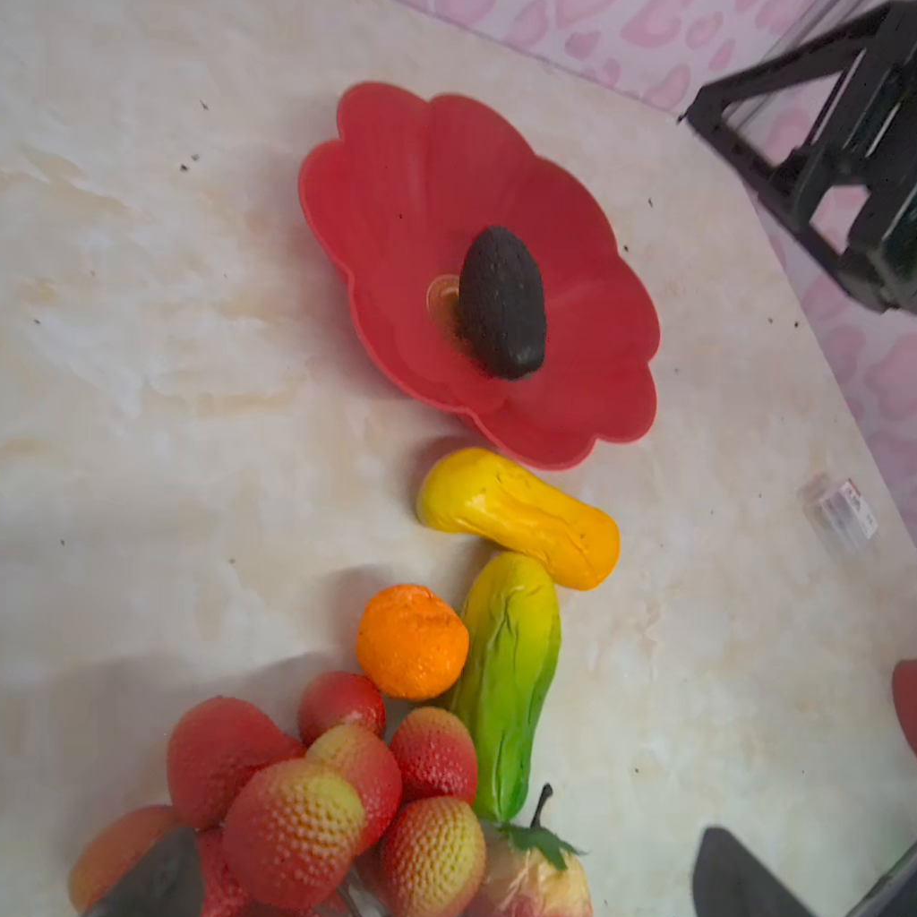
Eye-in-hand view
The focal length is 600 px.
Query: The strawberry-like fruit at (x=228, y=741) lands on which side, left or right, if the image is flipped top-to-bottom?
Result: left
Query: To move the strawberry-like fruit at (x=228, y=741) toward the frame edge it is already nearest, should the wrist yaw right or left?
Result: right
